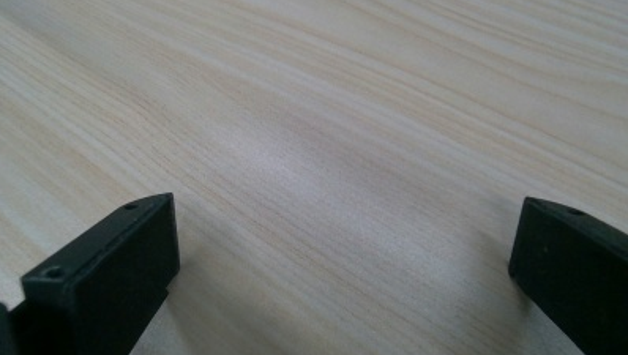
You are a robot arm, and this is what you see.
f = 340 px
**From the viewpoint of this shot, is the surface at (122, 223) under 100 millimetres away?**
Yes.

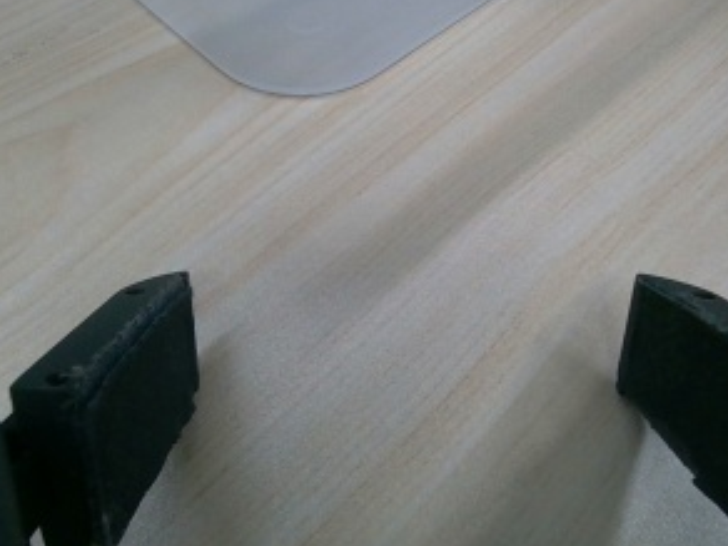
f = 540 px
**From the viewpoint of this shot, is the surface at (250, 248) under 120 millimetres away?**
No.

